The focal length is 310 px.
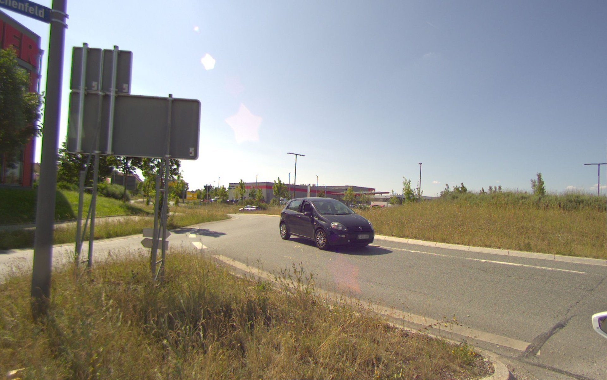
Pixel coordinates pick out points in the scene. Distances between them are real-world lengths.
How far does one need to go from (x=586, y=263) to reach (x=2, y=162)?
97.7ft

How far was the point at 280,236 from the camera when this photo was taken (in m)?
11.5

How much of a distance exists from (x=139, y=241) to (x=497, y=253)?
28.2 feet

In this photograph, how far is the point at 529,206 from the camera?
13261 mm

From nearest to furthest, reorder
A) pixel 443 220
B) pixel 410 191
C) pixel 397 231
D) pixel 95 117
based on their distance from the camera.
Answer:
pixel 95 117 < pixel 397 231 < pixel 443 220 < pixel 410 191

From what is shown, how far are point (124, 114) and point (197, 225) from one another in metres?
11.2

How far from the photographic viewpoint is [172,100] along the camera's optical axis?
477 cm

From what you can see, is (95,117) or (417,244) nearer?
(95,117)

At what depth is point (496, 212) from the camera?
13251mm

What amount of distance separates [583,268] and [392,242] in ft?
15.4

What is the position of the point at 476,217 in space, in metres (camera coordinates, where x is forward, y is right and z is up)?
(13.01, 7.14, -0.99)

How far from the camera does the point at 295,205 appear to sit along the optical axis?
11.1 m

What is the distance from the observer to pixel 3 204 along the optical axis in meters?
14.6

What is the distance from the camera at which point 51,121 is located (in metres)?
3.07

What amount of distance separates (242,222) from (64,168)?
3537 cm

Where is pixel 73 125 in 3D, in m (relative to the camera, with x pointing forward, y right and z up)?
(4.53, -3.38, 0.94)

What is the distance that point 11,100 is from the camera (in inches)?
495

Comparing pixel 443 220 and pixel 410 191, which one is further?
pixel 410 191

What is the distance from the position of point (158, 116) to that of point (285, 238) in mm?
6849

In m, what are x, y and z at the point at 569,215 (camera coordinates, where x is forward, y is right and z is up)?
(11.23, 9.51, -0.80)

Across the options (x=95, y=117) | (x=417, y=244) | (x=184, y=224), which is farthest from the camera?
(x=184, y=224)

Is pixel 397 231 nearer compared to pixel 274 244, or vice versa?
pixel 274 244

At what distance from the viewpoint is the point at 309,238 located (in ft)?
30.8
